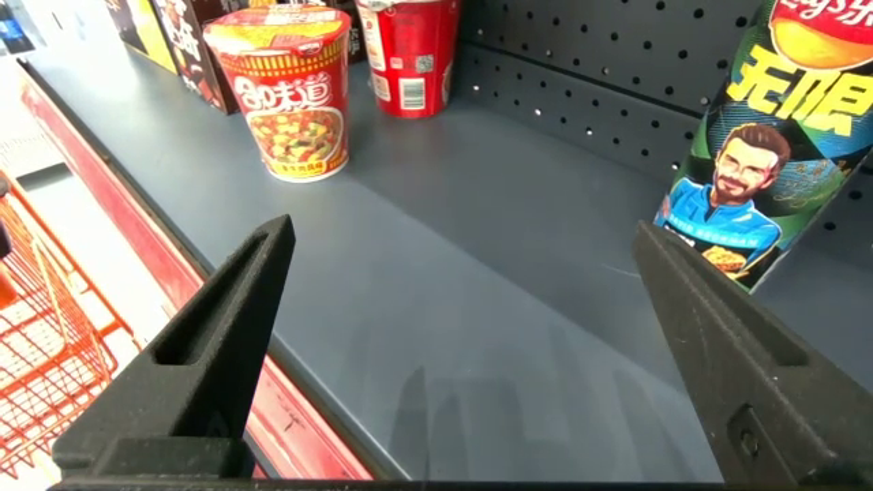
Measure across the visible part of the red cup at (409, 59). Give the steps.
Physical size: about 7.4 cm
Edges: (368, 59), (453, 59)
Size in the image = 453 - 368 = 85 px
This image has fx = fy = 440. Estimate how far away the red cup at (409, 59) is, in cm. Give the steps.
Depth = focal length * physical size / size in the image = 440 * 7.4 / 85 = 38.3 cm
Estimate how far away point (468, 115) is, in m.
0.40
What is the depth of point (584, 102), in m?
0.34
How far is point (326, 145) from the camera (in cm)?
32.3
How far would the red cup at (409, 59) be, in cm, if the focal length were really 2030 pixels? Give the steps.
Depth = focal length * physical size / size in the image = 2030 * 7.4 / 85 = 176.7 cm
